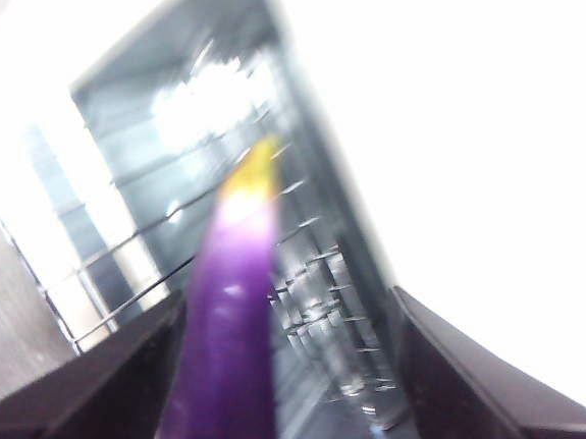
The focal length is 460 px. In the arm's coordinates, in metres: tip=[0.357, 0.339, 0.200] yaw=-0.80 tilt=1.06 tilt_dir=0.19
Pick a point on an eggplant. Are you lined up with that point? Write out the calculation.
Eggplant: at (225, 328)
Where the gripper would land if lowered vertically: (46, 353)
Offset right in the image ≈ 0.023 m
Offset up in the image ≈ 0.002 m
Image right, in the arm's axes = (cos(yaw), sin(yaw)) = (cos(-0.80), sin(-0.80)) = (0.697, -0.717)
Image up, in the arm's axes = (-sin(yaw), cos(yaw)) = (0.717, 0.697)
Move = offset right · image right + offset up · image up = 0.023 · (0.697, -0.717) + 0.002 · (0.717, 0.697) = (0.017, -0.015) m
Goal = tip + move = (0.357, 0.339) + (0.017, -0.015) = (0.374, 0.324) m
Distance to move = √(0.017² + (-0.015)²) = 0.023 m
Lined up (within 0.02 m)? 0.023 ≥ 0.02, so no
